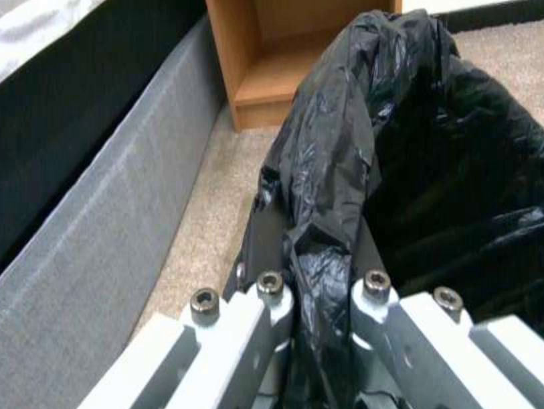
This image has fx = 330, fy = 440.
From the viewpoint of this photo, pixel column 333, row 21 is 96.6 cm away.
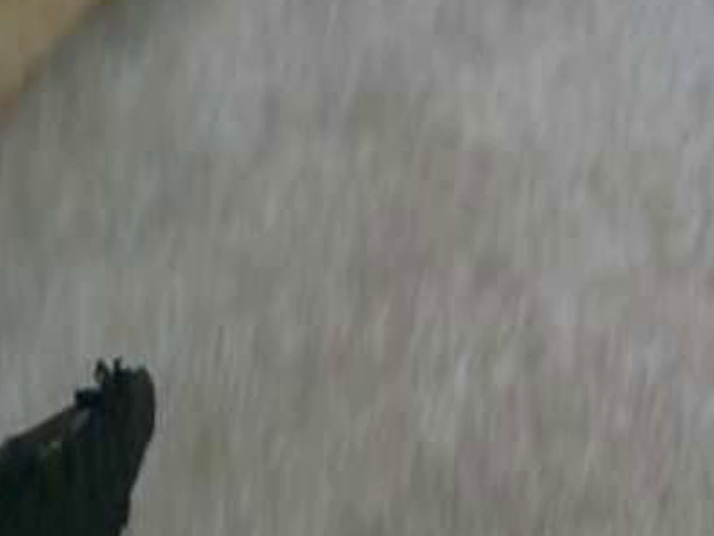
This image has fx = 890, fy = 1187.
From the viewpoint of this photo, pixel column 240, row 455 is 22.6 cm away.
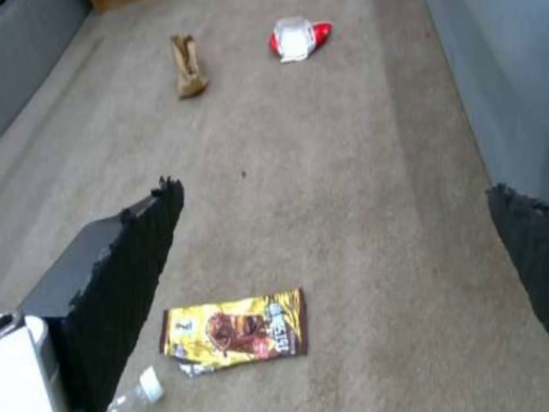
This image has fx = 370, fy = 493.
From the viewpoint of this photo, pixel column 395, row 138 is 64.1 cm away.
